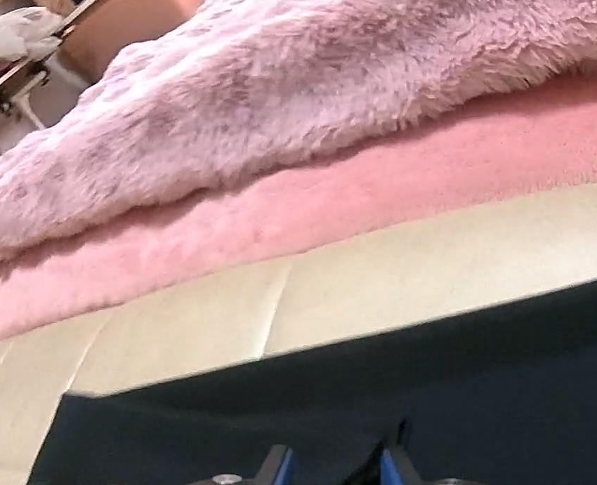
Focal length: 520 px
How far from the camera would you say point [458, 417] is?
177 mm.
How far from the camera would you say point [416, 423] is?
185 mm.
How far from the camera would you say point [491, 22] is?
278 mm.
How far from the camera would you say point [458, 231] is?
263 mm.
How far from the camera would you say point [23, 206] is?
499 mm.
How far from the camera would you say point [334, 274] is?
291 mm.
